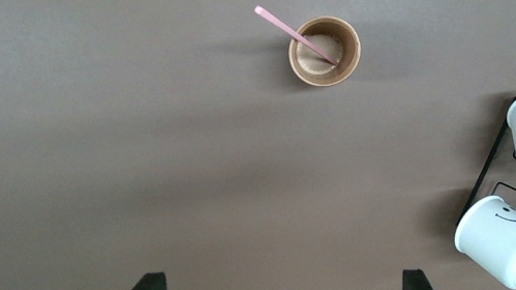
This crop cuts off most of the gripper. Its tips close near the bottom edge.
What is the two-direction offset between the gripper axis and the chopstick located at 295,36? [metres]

Move the gripper 0.006 m left and 0.131 m up.

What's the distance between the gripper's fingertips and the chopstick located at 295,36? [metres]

The gap is 0.325 m.

